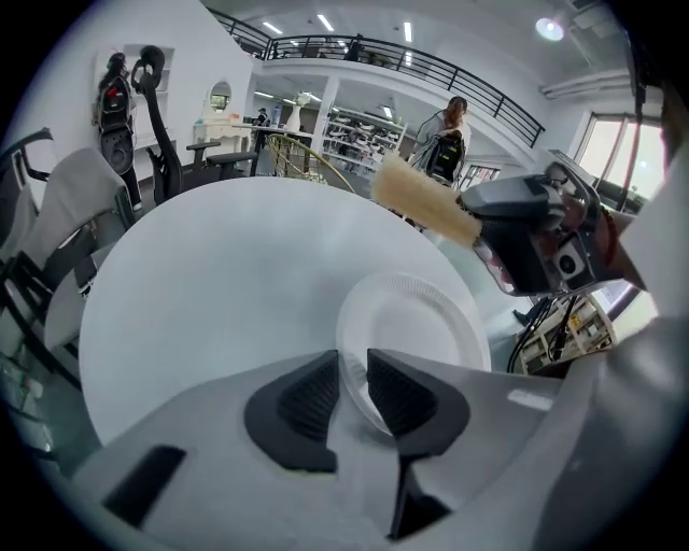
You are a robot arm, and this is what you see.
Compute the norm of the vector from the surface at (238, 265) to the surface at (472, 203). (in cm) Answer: I get 21.3 cm.
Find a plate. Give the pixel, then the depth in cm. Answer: (415, 323), 15.9 cm
